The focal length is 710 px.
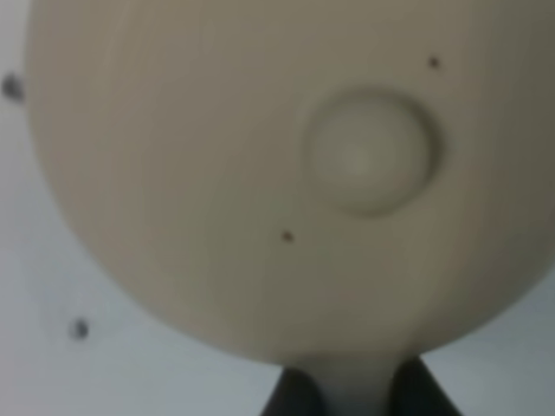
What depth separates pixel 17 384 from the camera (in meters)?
0.20

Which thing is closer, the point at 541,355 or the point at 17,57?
the point at 17,57

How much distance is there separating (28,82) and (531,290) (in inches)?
5.75

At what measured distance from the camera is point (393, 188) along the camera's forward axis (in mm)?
152

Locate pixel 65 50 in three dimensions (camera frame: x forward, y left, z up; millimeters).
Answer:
(160, 46, 35)

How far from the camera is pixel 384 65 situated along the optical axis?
0.483 feet

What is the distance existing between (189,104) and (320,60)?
0.094 feet

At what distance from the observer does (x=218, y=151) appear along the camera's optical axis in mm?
151

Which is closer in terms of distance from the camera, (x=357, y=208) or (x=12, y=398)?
(x=357, y=208)

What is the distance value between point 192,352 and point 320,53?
101 millimetres

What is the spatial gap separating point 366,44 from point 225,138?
0.115 ft

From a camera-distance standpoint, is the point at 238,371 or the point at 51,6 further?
the point at 238,371

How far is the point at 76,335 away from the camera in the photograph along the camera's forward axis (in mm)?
200

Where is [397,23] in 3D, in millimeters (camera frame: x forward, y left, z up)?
(146, -25, 38)

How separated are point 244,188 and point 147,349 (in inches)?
2.94

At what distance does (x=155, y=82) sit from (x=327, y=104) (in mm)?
36

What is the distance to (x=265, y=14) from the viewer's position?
5.68 inches

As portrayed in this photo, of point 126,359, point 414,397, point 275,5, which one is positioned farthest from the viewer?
point 126,359

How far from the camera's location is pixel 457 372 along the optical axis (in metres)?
0.22

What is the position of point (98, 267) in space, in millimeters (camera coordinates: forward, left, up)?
(182, 45, -15)

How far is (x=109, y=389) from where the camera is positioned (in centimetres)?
20.8

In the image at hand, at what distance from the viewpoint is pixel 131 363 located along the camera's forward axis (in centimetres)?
20.6

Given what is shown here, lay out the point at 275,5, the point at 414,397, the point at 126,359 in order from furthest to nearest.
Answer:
the point at 126,359, the point at 275,5, the point at 414,397
